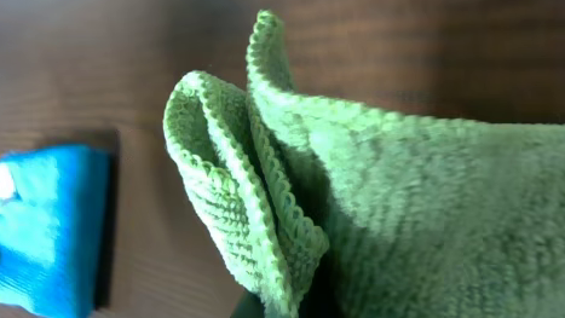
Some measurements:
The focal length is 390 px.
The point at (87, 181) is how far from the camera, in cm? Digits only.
26.7
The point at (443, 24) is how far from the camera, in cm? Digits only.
15.3
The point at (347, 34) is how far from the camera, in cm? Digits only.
17.9
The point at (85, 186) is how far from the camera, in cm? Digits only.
26.5
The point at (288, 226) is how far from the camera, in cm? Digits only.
8.4
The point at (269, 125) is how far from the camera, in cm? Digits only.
9.3
